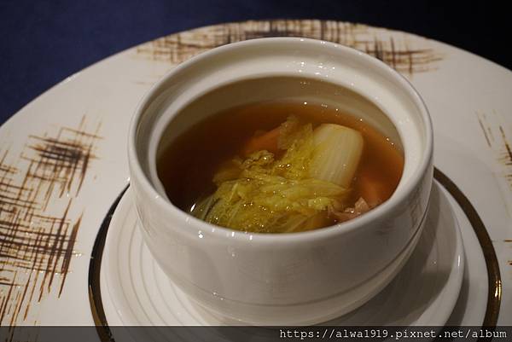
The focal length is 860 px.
Taking its longest dimension, the clear brown broth at (251, 118) measures about 106 millimeters.
In this photo, of the white bowl rim at (282, 236) and the clear brown broth at (251, 118), the more distant one is the clear brown broth.
At full length, the white saucer under bowl at (386, 307) measures close to 152 millimeters.
